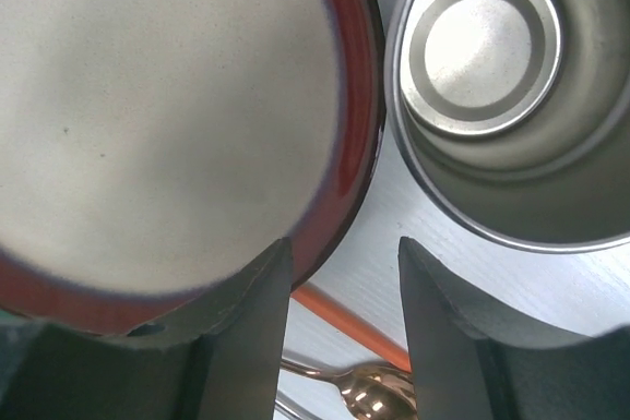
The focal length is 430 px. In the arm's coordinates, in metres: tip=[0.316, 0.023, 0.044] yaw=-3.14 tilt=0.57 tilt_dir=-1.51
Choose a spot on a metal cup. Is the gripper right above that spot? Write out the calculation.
Metal cup: at (542, 46)
Spot straight below the gripper: (348, 220)
Gap right in the picture ≈ 0.073 m
Gap up in the picture ≈ 0.068 m
Picture right, in the arm's axes = (cos(yaw), sin(yaw)) = (cos(-3.14), sin(-3.14)) = (-1.000, -0.002)
Picture up, in the arm's axes = (-sin(yaw), cos(yaw)) = (0.002, -1.000)
Move = gap right * picture right + gap up * picture up = 0.073 * (-1.000, -0.002) + 0.068 * (0.002, -1.000) = (-0.073, -0.068) m
Goal = tip + move = (0.316, 0.023) + (-0.073, -0.068) = (0.243, -0.045) m
Distance to move = sqrt((-0.073)^2 + (-0.068)^2) = 0.100 m
Lined up (within 0.02 m)? 0.100 >= 0.02, so no
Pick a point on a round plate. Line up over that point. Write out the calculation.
Round plate: at (190, 111)
Spot straight below the gripper: (348, 220)
Gap right in the picture ≈ -0.058 m
Gap up in the picture ≈ 0.045 m
Picture right, in the arm's axes = (cos(yaw), sin(yaw)) = (cos(-3.14), sin(-3.14)) = (-1.000, -0.002)
Picture up, in the arm's axes = (-sin(yaw), cos(yaw)) = (0.002, -1.000)
Move = gap right * picture right + gap up * picture up = -0.058 * (-1.000, -0.002) + 0.045 * (0.002, -1.000) = (0.058, -0.045) m
Goal = tip + move = (0.316, 0.023) + (0.058, -0.045) = (0.374, -0.022) m
Distance to move = sqrt(0.058^2 + (-0.045)^2) = 0.073 m
Already lined up (within 0.02 m)? 0.073 >= 0.02, so no
